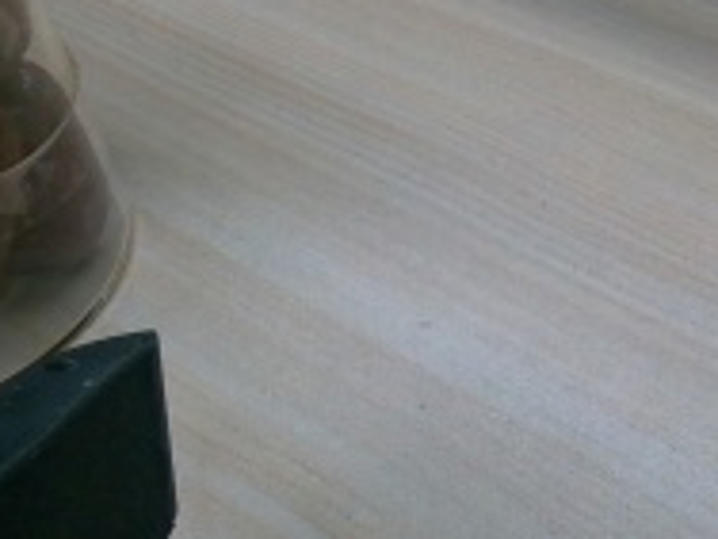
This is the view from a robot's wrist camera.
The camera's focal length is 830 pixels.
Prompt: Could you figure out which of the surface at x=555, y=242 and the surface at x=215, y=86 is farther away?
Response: the surface at x=215, y=86

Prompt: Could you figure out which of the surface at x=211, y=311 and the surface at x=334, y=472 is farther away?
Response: the surface at x=211, y=311

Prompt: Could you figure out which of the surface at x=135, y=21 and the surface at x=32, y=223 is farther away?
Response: the surface at x=135, y=21

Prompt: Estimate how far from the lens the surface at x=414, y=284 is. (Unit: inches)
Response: 5.4 inches

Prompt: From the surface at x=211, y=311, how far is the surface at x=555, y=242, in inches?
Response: 2.3 inches

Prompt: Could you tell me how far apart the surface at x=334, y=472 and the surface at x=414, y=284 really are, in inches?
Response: 1.4 inches

